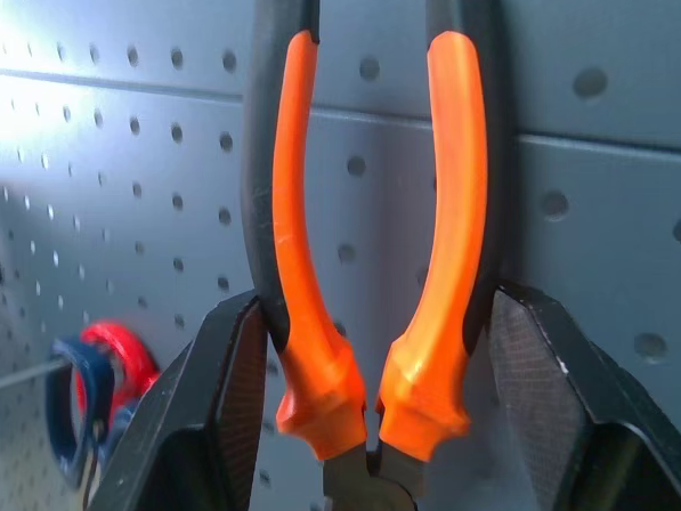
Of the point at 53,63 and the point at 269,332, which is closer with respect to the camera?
the point at 269,332

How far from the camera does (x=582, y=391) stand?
0.064 meters

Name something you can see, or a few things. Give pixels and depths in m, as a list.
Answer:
- pegboard (616,212): 0.093 m
- pliers (452,259): 0.084 m

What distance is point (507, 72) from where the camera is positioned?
3.78 inches

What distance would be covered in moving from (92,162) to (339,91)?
0.129m

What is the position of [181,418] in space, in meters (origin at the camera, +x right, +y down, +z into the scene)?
(-0.022, 0.023, 0.062)

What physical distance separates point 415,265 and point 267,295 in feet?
0.157

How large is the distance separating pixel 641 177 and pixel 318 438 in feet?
0.272

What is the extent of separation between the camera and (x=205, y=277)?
6.45 inches

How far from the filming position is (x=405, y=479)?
91 millimetres

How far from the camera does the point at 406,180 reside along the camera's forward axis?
4.57 inches

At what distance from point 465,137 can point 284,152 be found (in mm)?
33

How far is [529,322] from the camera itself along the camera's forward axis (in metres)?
0.077

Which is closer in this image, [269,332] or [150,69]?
[269,332]

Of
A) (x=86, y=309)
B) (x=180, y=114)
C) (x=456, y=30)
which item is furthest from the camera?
(x=86, y=309)

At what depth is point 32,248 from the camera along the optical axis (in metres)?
0.243

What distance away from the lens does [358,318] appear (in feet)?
0.433

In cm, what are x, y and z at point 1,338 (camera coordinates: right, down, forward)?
(-22.8, 5.6, 29.6)
